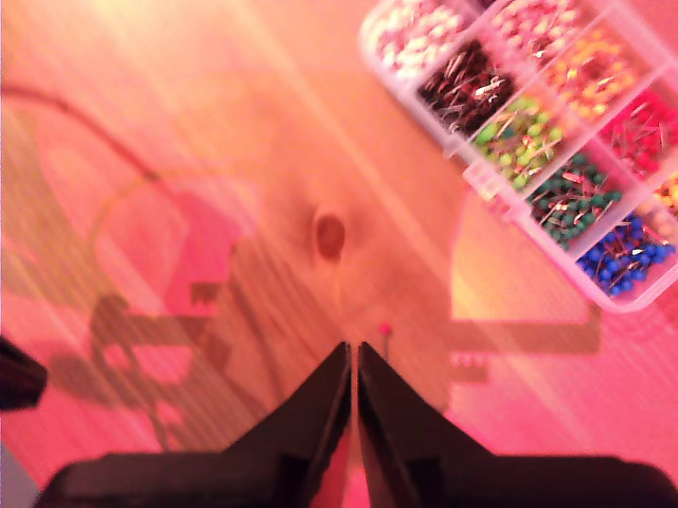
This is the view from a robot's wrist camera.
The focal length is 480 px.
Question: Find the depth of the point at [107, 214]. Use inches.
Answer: 7.1 inches

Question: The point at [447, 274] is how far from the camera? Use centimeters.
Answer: 17.2 centimeters

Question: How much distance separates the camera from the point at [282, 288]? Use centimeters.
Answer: 17.6 centimeters

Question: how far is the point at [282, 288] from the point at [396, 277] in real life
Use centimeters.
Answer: 4.2 centimeters

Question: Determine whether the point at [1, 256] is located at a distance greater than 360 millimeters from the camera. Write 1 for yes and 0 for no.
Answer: 0

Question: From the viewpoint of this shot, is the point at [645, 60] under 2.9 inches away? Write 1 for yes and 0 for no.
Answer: 0

